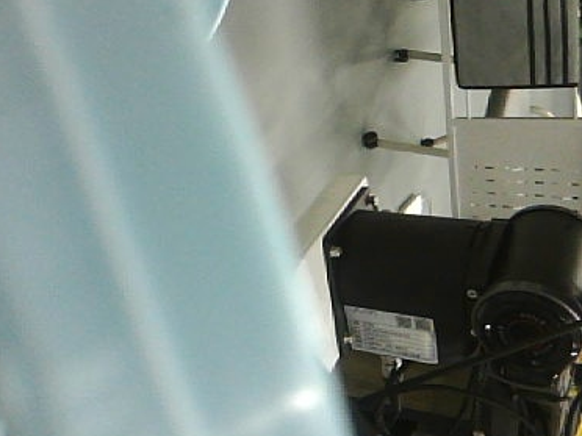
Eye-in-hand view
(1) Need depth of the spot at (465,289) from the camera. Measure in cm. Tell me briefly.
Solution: Relative to the camera, the spot at (465,289) sits at a depth of 46.8cm.
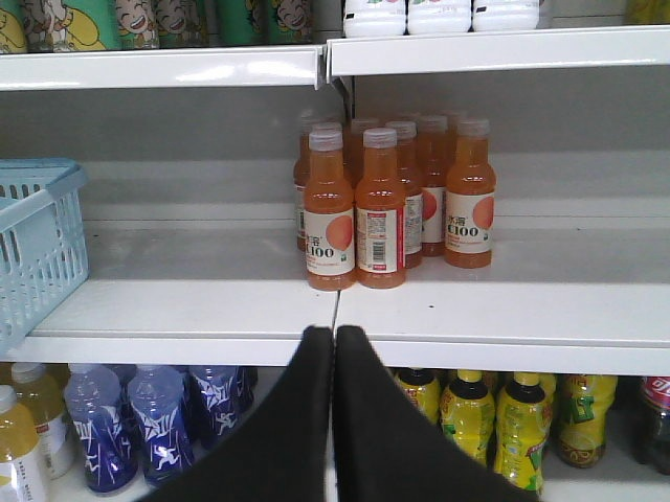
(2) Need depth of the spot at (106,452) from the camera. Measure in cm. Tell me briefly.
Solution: Relative to the camera, the spot at (106,452) sits at a depth of 72.1cm.
